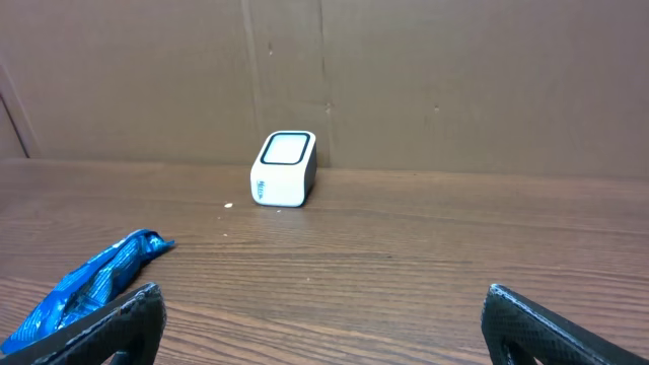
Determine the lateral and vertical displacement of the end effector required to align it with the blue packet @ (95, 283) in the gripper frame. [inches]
Go 9.4 inches to the left and 6.6 inches down.

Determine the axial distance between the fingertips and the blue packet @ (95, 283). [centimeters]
It's 19.3 centimeters.

